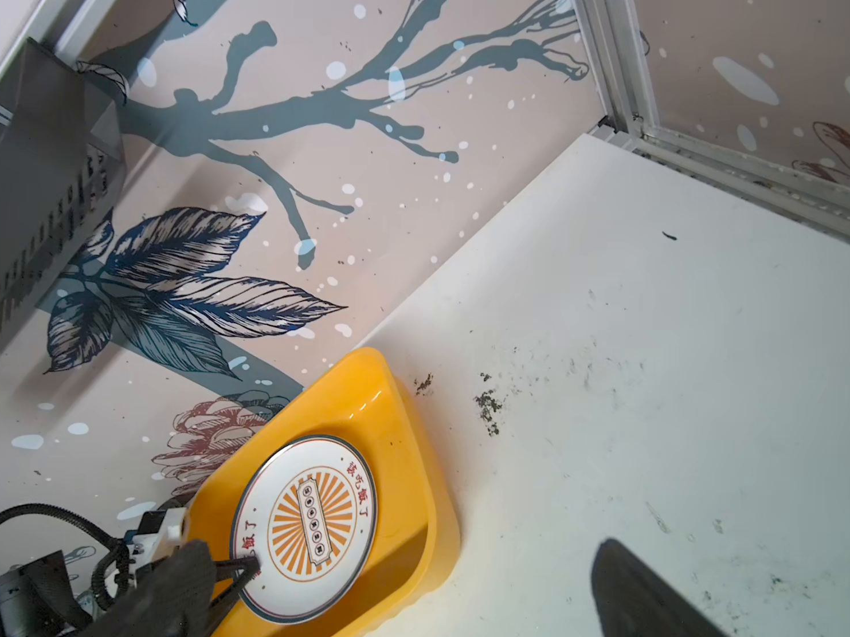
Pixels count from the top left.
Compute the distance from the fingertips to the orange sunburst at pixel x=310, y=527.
0.391 meters.

